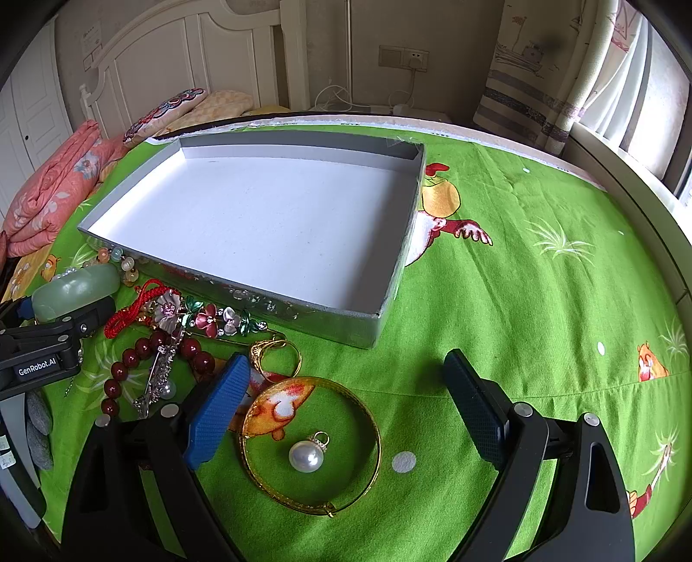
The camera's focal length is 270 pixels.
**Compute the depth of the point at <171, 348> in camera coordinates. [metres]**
0.110 m

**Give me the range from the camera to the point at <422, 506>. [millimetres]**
78 mm

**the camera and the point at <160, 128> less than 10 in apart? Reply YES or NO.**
NO

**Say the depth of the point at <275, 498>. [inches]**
3.2 in

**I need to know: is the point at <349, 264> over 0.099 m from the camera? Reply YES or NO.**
YES

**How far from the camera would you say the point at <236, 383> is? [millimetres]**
95 mm

